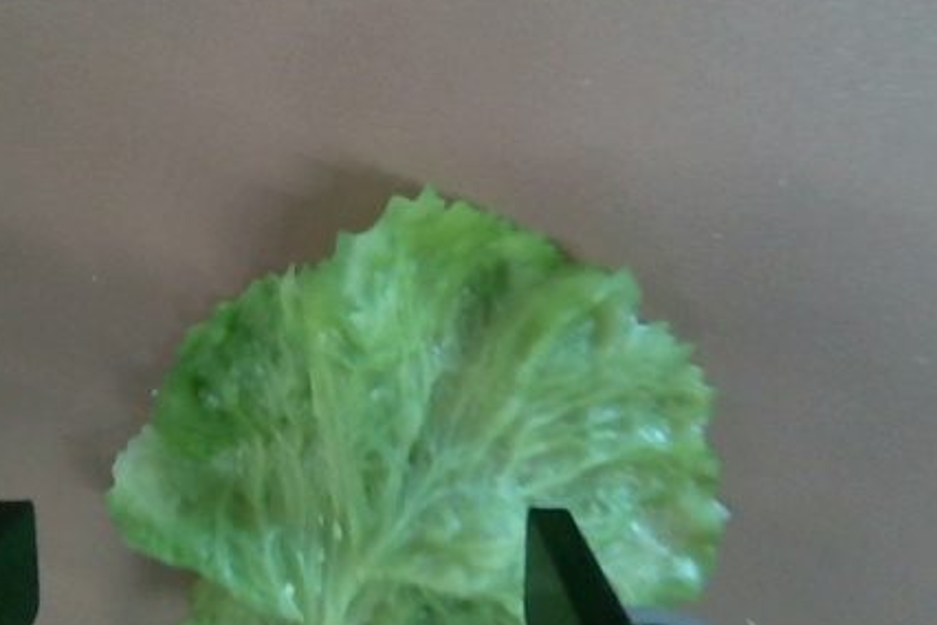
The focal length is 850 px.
Question: Relative to the gripper, is the lettuce leaf at [346, 454] on the left? Return JSON.
Answer: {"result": false}

Question: What's the depth of the lettuce leaf at [346, 454] in this frame, in centimetres? Roughly is fine. Return JSON.
Answer: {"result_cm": 18}

